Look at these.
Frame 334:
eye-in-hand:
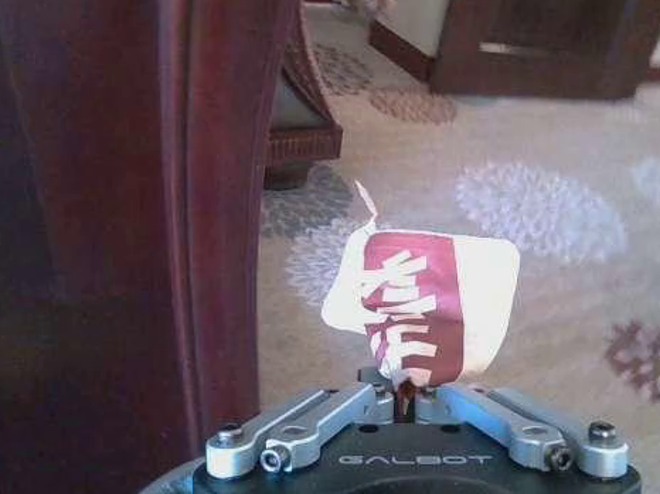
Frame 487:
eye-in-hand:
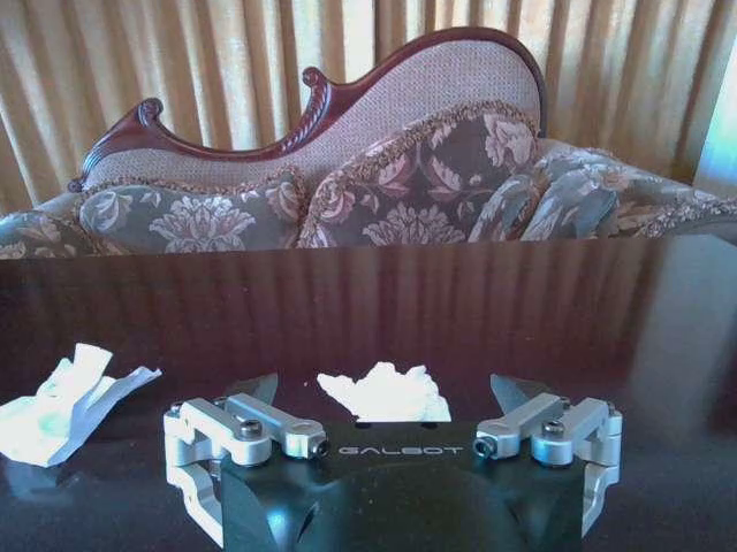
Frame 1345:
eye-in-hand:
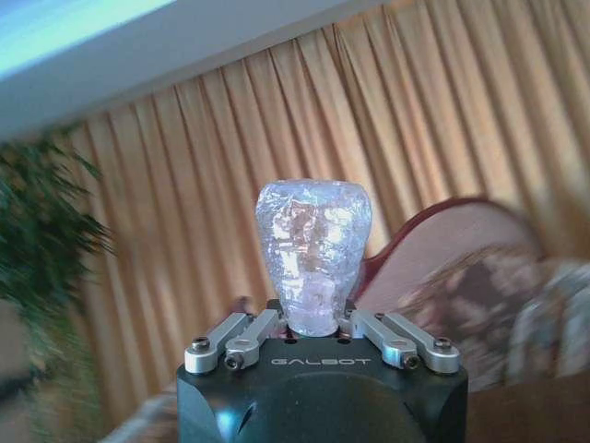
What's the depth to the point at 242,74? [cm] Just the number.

237

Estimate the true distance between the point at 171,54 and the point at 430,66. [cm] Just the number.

154

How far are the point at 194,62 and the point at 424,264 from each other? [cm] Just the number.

177

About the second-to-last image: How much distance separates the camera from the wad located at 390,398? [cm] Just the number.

25

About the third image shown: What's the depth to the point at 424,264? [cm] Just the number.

156

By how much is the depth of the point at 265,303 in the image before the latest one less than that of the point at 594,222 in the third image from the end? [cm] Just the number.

94

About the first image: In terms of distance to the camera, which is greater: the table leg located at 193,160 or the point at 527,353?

point at 527,353

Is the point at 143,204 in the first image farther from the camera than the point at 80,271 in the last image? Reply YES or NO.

NO.

